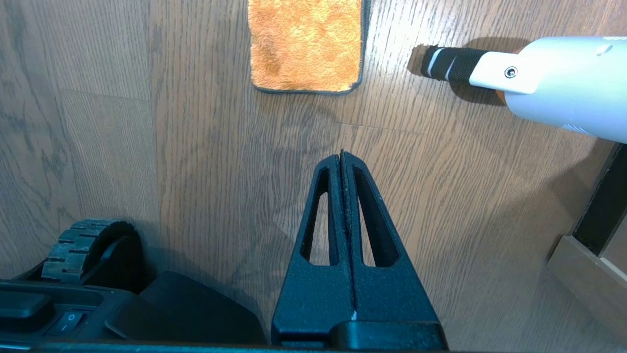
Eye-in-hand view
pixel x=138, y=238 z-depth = 0.51 m
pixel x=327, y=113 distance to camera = 0.41 m
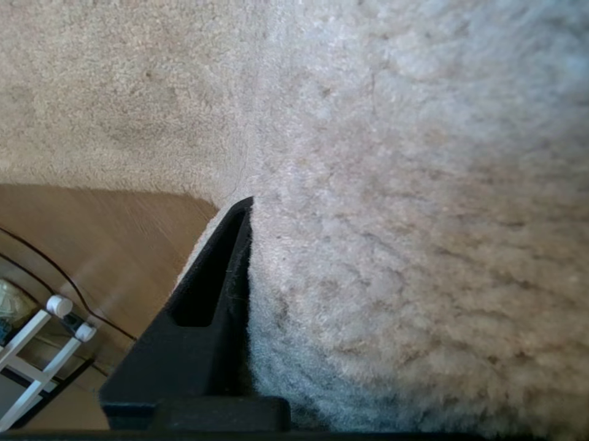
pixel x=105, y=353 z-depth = 1.29 m
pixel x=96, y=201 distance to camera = 0.50 m
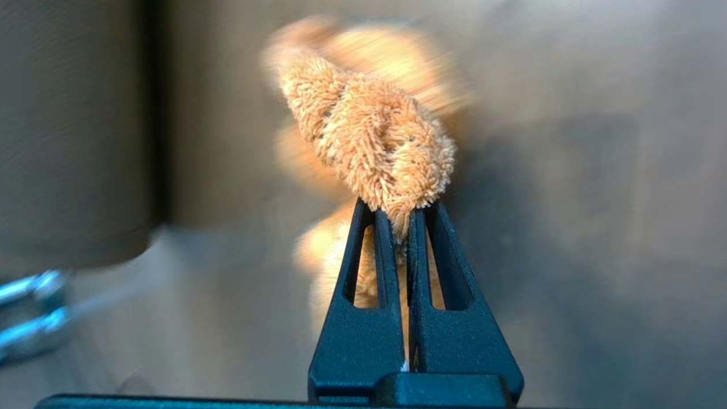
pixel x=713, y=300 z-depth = 0.16 m
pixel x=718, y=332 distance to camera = 0.16 m
